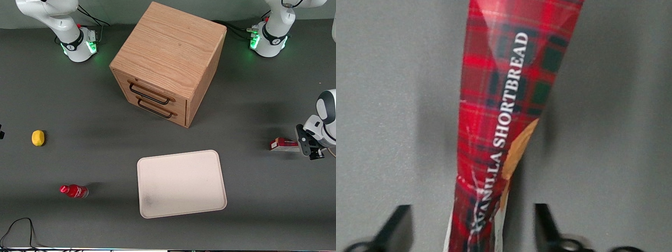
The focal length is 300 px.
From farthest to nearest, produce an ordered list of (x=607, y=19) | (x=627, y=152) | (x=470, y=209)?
(x=627, y=152), (x=607, y=19), (x=470, y=209)

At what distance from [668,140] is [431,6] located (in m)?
0.19

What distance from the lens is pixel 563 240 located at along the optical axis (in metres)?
0.12

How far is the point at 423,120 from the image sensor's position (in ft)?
0.67

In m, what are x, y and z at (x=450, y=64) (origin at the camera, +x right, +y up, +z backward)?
(-0.036, 0.041, -0.197)

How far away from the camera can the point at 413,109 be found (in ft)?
0.66

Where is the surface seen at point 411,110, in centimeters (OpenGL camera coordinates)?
(-6.3, 1.1, -20.1)

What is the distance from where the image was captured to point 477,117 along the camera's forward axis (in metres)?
0.13

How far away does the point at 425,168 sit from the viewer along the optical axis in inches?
8.27

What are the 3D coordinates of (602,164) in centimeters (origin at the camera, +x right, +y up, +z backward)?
(7.2, -2.8, -22.1)

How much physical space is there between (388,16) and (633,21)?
16.3cm

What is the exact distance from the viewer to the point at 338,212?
0.21 meters

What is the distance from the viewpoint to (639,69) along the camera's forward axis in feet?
0.68

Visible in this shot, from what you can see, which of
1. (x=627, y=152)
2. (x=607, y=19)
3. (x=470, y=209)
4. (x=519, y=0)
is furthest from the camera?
(x=627, y=152)

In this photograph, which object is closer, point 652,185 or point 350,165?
point 350,165

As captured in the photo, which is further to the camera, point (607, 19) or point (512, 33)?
point (607, 19)

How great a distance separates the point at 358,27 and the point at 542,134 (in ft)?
0.47

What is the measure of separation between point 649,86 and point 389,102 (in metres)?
0.18

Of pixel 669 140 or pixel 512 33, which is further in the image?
pixel 669 140

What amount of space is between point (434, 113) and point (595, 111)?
113 mm

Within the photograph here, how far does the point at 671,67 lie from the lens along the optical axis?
0.689 ft

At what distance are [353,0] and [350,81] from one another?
0.05 m

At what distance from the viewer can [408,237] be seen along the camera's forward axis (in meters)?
0.15
